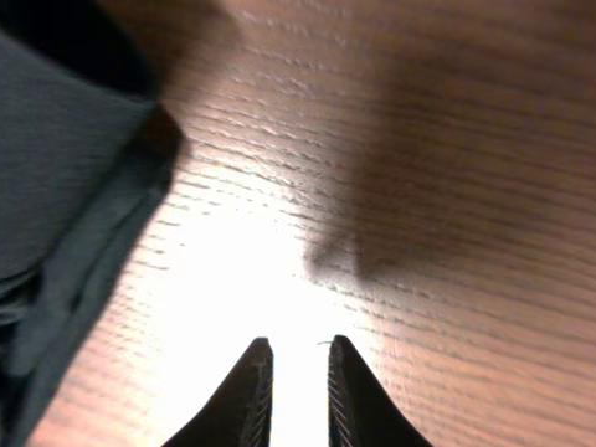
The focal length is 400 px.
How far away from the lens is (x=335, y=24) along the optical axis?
94mm

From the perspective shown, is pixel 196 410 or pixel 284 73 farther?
pixel 196 410

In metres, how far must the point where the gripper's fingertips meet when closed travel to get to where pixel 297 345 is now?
0.027

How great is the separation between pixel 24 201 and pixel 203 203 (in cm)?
4.4

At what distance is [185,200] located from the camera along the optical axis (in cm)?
11.4

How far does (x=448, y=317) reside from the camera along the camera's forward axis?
0.111m

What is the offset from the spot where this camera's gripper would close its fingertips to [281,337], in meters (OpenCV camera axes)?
(-0.006, 0.000, 0.027)

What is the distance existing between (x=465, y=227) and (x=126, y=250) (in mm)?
97

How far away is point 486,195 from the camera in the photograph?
99 mm

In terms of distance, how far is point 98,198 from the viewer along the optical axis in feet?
0.370

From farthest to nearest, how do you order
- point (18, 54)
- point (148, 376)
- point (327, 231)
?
point (148, 376) > point (327, 231) > point (18, 54)

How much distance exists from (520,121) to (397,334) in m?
0.064

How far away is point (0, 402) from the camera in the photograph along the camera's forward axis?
5.58 inches

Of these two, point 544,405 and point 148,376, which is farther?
point 148,376

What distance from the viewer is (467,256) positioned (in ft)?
0.344

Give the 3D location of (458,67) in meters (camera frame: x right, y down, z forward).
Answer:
(0.037, -0.036, 0.092)

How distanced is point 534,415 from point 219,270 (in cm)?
10.1

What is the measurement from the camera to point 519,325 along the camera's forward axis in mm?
108

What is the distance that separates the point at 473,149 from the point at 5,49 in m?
0.106

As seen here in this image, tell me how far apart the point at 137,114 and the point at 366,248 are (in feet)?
0.219

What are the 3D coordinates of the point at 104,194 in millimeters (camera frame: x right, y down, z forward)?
(-54, -8, 113)

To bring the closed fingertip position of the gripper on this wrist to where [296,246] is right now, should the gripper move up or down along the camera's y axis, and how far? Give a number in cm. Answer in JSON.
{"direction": "up", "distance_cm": 2.8}

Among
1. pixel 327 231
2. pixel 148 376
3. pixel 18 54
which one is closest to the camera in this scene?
pixel 18 54

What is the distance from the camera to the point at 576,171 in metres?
0.094

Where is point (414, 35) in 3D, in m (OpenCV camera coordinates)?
(0.027, -0.043, 0.092)

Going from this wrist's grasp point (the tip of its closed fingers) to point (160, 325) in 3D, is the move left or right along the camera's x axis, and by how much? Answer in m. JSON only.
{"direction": "left", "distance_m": 0.044}

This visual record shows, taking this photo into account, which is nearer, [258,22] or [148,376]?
[258,22]
